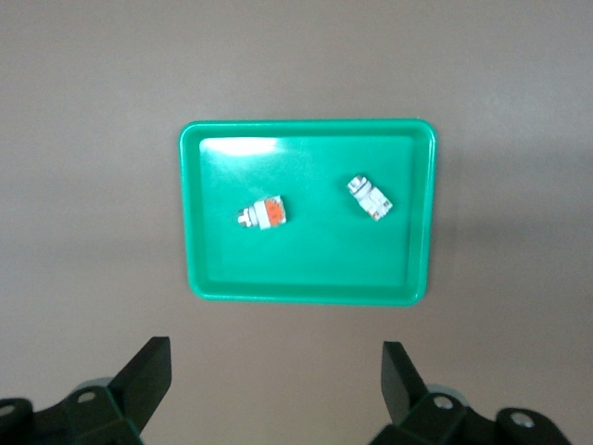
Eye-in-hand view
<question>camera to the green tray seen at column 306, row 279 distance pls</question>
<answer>20.8 inches</answer>
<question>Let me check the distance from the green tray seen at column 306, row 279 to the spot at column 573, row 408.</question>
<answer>17.6 inches</answer>
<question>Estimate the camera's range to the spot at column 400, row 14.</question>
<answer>17.4 inches</answer>
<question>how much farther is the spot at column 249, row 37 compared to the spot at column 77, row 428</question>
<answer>14.7 inches</answer>
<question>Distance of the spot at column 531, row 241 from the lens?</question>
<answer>19.2 inches</answer>
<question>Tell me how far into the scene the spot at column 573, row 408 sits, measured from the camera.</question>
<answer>21.2 inches</answer>
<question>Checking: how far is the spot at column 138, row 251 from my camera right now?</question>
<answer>21.2 inches</answer>
